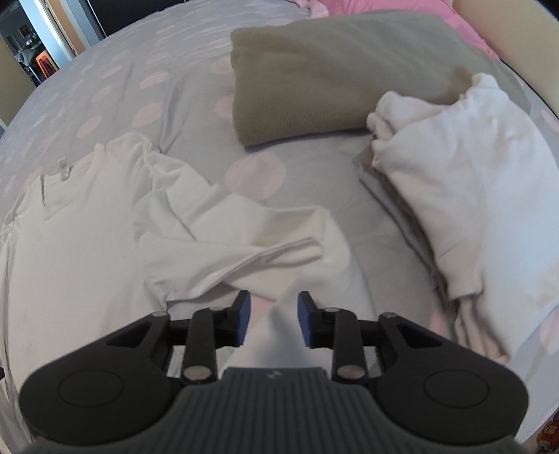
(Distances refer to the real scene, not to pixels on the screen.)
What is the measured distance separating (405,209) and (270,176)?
0.508ft

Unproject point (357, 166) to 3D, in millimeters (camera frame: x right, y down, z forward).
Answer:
(96, -81, 290)

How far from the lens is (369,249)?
25.0 cm

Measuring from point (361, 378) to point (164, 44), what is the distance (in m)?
0.89

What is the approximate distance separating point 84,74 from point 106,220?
0.86 m

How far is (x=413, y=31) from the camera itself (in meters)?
0.32

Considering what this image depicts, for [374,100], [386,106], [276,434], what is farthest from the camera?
[374,100]

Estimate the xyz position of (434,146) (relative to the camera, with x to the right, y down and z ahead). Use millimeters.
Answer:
(146, -82, 199)

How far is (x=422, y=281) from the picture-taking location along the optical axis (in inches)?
8.99

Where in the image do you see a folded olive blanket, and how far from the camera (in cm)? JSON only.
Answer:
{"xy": [332, 80], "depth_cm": 29.3}

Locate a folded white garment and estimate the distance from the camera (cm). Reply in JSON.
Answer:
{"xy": [471, 182], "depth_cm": 18.0}

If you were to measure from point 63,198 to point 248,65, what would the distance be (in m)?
0.38

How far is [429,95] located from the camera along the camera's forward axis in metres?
0.27

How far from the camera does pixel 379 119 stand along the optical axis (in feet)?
0.77

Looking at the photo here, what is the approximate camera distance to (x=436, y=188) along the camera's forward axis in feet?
0.61

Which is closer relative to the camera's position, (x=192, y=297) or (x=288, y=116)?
(x=192, y=297)

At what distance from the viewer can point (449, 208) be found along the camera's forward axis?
17.8 centimetres

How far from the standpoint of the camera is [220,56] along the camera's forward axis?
0.47 meters

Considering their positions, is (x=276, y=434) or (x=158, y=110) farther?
(x=158, y=110)
